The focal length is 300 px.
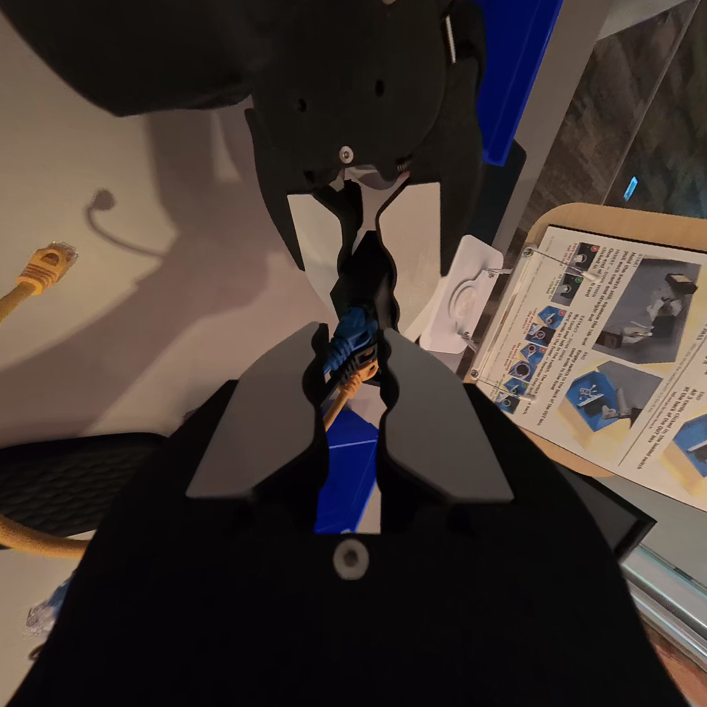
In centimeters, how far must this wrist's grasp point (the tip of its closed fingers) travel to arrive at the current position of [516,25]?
47.3

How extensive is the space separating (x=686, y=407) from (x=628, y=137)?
284.3 cm

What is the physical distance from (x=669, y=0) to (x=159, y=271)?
1.065 meters

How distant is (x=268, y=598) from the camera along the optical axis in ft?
0.144

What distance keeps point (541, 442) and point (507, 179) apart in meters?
0.457

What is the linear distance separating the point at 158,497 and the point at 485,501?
0.221 ft

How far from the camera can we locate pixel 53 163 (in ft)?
0.784

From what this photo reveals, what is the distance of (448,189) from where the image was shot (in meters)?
0.113

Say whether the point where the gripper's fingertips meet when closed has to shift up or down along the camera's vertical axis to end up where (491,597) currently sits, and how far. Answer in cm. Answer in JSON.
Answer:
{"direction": "down", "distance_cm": 4.7}

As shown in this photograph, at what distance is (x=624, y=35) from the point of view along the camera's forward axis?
165.8cm

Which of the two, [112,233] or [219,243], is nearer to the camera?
[112,233]

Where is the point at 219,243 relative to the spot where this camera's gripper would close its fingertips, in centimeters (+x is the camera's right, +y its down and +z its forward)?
(-14.7, -11.1, 18.4)

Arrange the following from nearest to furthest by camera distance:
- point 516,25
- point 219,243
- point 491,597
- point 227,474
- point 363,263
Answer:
point 491,597 < point 227,474 < point 363,263 < point 219,243 < point 516,25

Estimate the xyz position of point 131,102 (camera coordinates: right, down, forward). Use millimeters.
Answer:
(-38, -43, 51)

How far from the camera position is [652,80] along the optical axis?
78.62 inches

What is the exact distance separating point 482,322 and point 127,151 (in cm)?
72.3

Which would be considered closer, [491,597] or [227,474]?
[491,597]

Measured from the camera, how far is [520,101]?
1.151 ft

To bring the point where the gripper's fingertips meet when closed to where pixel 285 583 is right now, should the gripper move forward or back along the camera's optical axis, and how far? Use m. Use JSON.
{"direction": "back", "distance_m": 0.097}

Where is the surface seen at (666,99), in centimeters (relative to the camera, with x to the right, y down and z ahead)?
(233.3, -189.1, 221.2)

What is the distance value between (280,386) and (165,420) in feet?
1.189

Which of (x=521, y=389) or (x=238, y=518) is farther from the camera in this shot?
(x=521, y=389)

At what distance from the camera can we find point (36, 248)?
253 millimetres

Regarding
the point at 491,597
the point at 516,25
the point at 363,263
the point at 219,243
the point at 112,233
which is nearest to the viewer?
the point at 491,597

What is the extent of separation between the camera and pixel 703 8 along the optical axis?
6.563ft

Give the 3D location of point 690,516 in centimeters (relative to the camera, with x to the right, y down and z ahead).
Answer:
(320.4, 154.5, 281.9)

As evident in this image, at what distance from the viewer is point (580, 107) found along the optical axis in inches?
66.60
